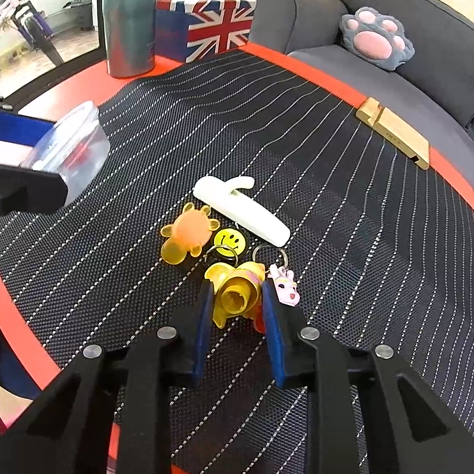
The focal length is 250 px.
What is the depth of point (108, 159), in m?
0.18
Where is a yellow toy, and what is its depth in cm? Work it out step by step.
Location: (187, 235)
Edge pixels: (163, 259), (210, 211)
Size in the image = sqrt((210 - 163)**2 + (259 - 211)**2) = 67 px
Actual size ~ 4.4 cm
Depth = focal length * actual size / size in the image = 250 * 4.4 / 67 = 16.4 cm
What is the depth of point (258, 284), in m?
0.12
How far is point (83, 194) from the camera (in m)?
0.16
